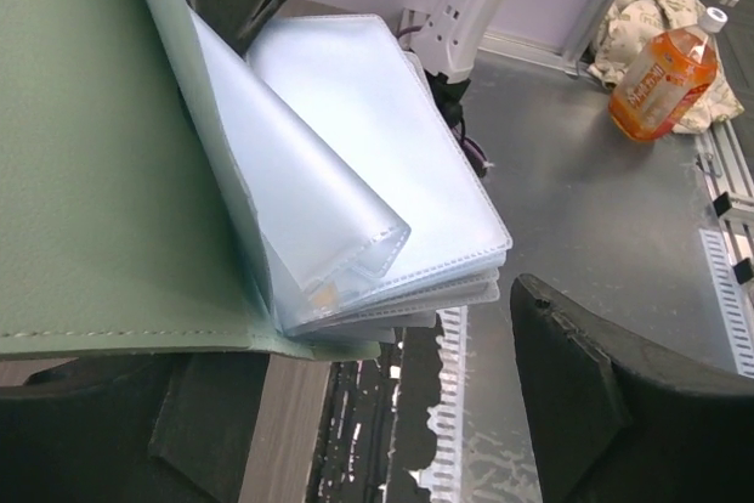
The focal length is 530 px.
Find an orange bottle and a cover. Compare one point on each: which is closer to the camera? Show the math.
Orange bottle: pixel (662, 78), depth ≈ 73.5 cm
Cover: pixel (44, 164), depth ≈ 7.4 cm
Comparison: 7.4 < 73.5
Answer: cover
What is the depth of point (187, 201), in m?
0.100
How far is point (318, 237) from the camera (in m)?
0.105
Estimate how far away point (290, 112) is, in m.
0.112
